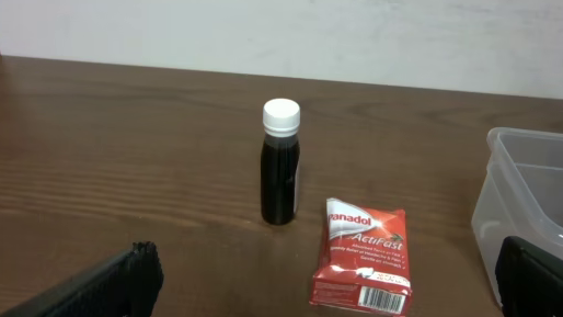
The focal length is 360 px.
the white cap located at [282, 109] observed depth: 0.281 m.
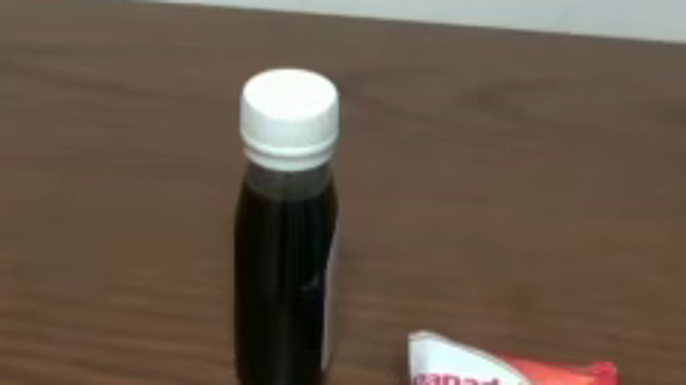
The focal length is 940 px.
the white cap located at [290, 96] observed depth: 0.281 m.
